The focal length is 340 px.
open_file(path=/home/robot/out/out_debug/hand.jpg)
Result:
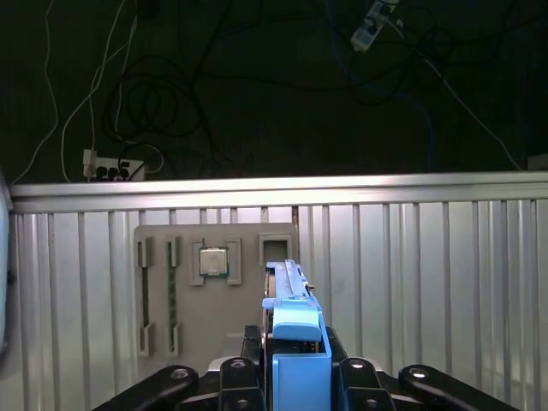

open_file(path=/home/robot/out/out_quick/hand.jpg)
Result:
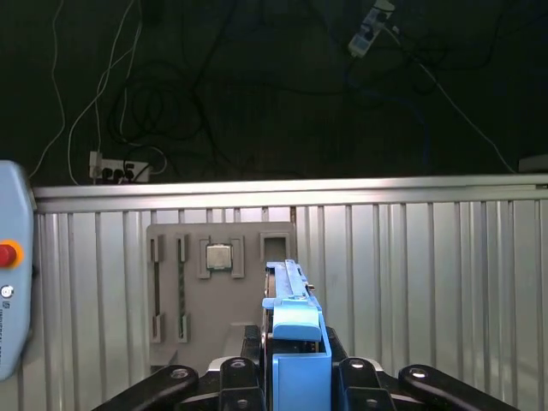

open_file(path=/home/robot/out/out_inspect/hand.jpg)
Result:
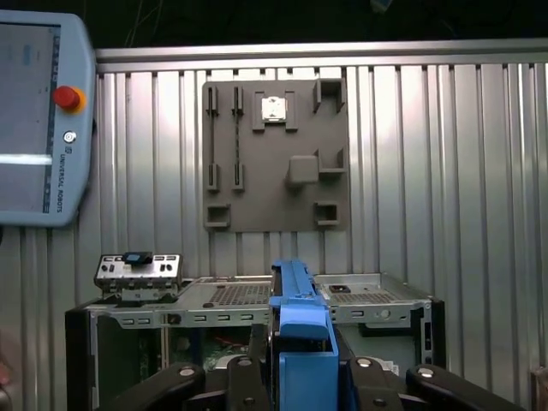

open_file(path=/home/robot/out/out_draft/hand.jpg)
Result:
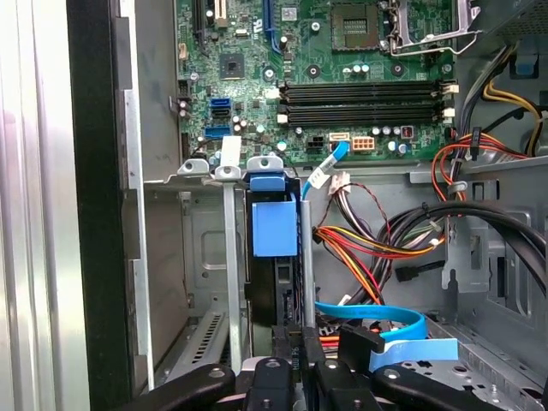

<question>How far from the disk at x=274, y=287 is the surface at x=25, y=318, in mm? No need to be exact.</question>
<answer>295</answer>
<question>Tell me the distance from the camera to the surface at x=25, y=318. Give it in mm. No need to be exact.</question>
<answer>325</answer>
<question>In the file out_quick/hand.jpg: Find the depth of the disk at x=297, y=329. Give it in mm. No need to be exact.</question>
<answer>125</answer>
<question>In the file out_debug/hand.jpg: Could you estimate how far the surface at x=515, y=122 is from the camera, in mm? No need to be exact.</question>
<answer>1275</answer>
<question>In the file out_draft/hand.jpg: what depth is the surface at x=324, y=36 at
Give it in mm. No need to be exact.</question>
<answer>298</answer>
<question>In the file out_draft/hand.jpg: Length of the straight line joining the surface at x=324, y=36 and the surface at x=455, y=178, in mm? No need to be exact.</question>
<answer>169</answer>
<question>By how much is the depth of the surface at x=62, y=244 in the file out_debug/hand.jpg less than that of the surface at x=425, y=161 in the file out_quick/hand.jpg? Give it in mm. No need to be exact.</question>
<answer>848</answer>
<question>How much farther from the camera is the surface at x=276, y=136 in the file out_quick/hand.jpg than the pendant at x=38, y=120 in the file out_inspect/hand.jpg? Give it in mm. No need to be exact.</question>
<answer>820</answer>
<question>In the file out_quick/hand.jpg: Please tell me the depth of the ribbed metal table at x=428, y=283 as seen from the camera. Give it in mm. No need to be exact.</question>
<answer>481</answer>
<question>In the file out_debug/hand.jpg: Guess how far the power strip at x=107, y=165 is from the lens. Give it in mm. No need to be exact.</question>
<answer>1241</answer>
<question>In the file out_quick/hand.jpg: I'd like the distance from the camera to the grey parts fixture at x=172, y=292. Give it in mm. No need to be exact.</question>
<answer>470</answer>
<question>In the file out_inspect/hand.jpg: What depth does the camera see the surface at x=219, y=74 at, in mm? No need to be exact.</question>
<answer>490</answer>
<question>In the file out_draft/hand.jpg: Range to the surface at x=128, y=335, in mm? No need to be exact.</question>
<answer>151</answer>
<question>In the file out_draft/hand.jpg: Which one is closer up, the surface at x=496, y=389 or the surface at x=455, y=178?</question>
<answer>surface at x=496, y=389</answer>
